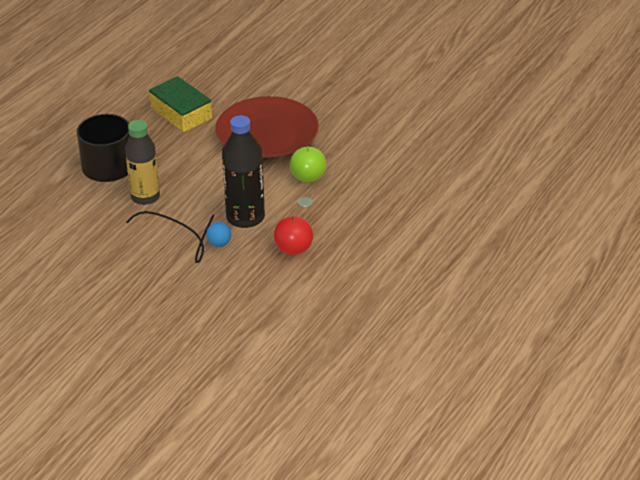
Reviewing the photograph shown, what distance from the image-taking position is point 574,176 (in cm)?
258.2

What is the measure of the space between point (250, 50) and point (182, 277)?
2.095ft

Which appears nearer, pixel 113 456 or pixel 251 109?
pixel 113 456

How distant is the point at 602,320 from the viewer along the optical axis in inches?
91.18

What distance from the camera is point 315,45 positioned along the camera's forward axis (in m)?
2.892

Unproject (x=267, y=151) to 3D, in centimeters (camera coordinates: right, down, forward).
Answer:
(-9.0, -15.1, 263.8)

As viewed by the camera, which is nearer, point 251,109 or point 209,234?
point 209,234

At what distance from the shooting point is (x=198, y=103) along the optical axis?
268.4 cm

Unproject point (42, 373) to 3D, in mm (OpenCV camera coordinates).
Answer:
(-403, 194, 2245)

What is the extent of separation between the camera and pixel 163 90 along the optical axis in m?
2.715

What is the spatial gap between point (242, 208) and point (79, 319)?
322 millimetres

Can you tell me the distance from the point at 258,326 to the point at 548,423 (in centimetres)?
45.8

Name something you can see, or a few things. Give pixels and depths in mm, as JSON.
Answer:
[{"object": "sponge", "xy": [180, 103], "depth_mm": 2684}, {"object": "mug", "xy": [103, 147], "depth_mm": 2538}]

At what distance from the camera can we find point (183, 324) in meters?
2.320

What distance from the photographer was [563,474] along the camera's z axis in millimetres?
2088

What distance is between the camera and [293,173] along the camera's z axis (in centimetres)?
256.0

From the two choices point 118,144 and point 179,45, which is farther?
point 179,45

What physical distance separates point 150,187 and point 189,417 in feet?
1.604
